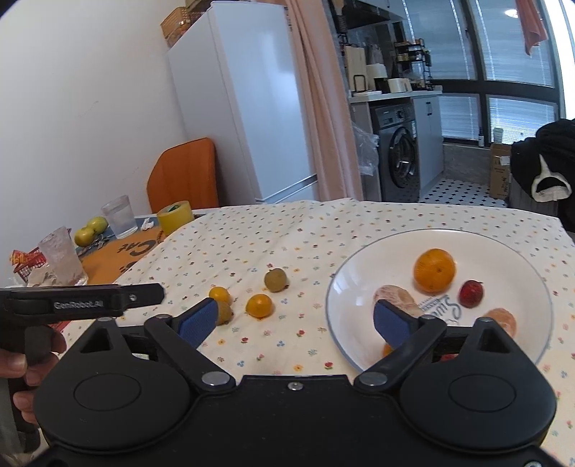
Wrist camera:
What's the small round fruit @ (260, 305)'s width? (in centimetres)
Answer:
2.8 centimetres
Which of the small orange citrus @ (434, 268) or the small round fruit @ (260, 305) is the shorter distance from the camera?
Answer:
the small orange citrus
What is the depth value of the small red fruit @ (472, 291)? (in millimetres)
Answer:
201 millimetres
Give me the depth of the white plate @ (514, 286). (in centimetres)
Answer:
18.7 centimetres
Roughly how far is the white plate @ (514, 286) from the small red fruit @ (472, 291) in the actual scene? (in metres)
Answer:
0.048 metres
